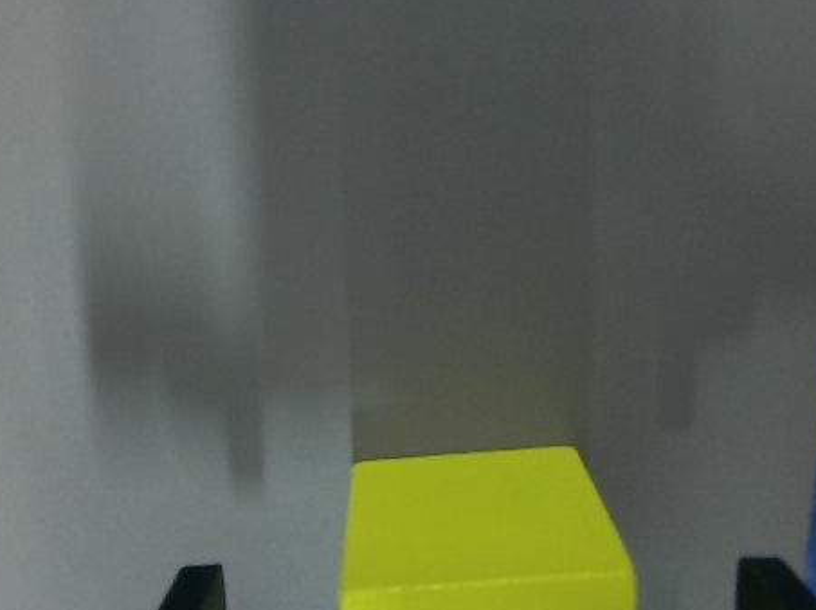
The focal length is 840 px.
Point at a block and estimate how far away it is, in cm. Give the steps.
Location: (487, 573)
Endpoints: (343, 578), (633, 578)
Span in the image = 633 - 343 = 290 px
Physical span ~ 4.9 cm
Distance from the camera = focal length * physical span / span in the image = 840 * 4.9 / 290 = 14.2 cm
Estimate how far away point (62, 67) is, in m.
0.17
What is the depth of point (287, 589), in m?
0.19
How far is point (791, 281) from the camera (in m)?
0.18
